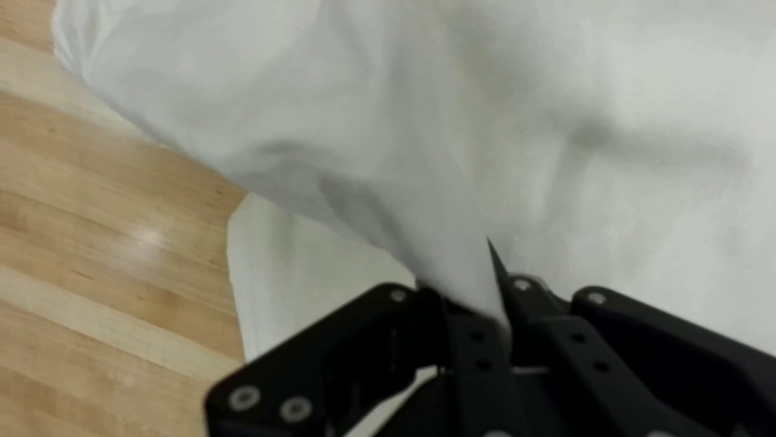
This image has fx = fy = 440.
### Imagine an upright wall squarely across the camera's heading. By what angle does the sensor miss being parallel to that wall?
68 deg.

